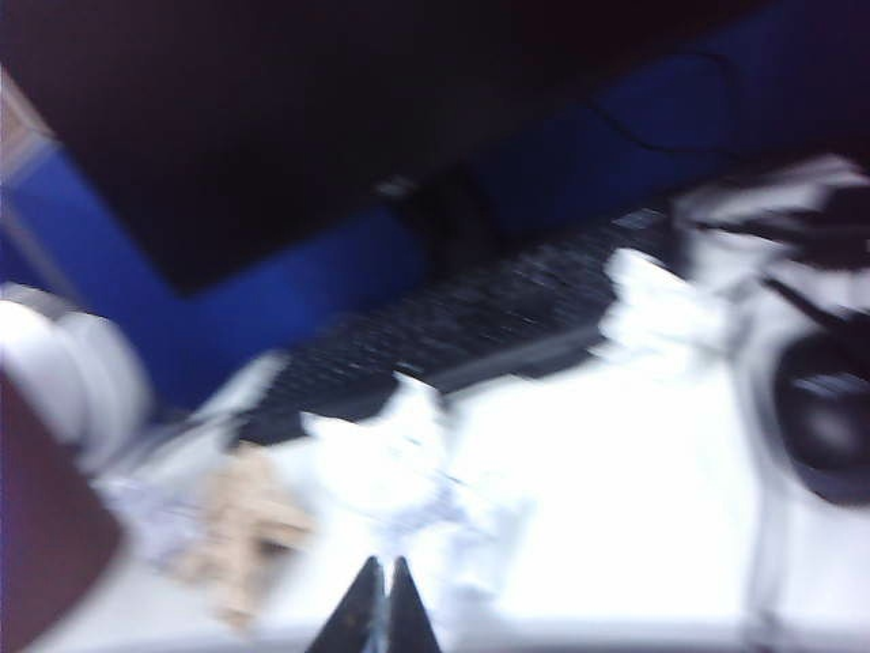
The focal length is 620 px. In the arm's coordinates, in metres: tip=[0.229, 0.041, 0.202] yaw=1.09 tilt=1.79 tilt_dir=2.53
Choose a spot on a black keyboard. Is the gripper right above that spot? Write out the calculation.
Black keyboard: pixel (449, 327)
Going straight down, the gripper lands: below the picture
Gap right in the picture ≈ -0.035 m
Gap up in the picture ≈ 0.407 m
Picture right, in the arm's axes = (cos(yaw), sin(yaw)) = (cos(1.09), sin(1.09)) = (0.462, 0.887)
Picture up, in the arm's axes = (-sin(yaw), cos(yaw)) = (-0.887, 0.462)
Move = gap right × picture right + gap up × picture up = -0.035 × (0.462, 0.887) + 0.407 × (-0.887, 0.462) = (-0.377, 0.157) m
New position = tip + move = (0.229, 0.041) + (-0.377, 0.157) = (-0.148, 0.198) m
Distance to move = √((-0.377)² + 0.157²) = 0.408 m
Lined up (within 0.02 m)? 0.408 ≥ 0.02, so no
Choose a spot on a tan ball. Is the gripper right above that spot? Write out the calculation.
Tan ball: pixel (252, 524)
Going straight down, the gripper lands: below the picture
Gap right in the picture ≈ -0.173 m
Gap up in the picture ≈ 0.240 m
Picture right, in the arm's axes = (cos(yaw), sin(yaw)) = (cos(1.09), sin(1.09)) = (0.462, 0.887)
Picture up, in the arm's axes = (-sin(yaw), cos(yaw)) = (-0.887, 0.462)
Move = gap right × picture right + gap up × picture up = -0.173 × (0.462, 0.887) + 0.240 × (-0.887, 0.462) = (-0.293, -0.043) m
New position = tip + move = (0.229, 0.041) + (-0.293, -0.043) = (-0.064, -0.002) m
Distance to move = √((-0.293)² + (-0.043)²) = 0.296 m
Lined up (within 0.02 m)? 0.296 ≥ 0.02, so no
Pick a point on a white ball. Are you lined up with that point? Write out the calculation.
White ball: pixel (394, 456)
Going straight down, the gripper lands: below the picture
Gap right in the picture ≈ -0.062 m
Gap up in the picture ≈ 0.203 m
Picture right, in the arm's axes = (cos(yaw), sin(yaw)) = (cos(1.09), sin(1.09)) = (0.462, 0.887)
Picture up, in the arm's axes = (-sin(yaw), cos(yaw)) = (-0.887, 0.462)
Move = gap right × picture right + gap up × picture up = -0.062 × (0.462, 0.887) + 0.203 × (-0.887, 0.462) = (-0.209, 0.039) m
New position = tip + move = (0.229, 0.041) + (-0.209, 0.039) = (0.020, 0.080) m
Distance to move = √((-0.209)² + 0.039²) = 0.213 m
Lined up (within 0.02 m)? 0.213 ≥ 0.02, so no
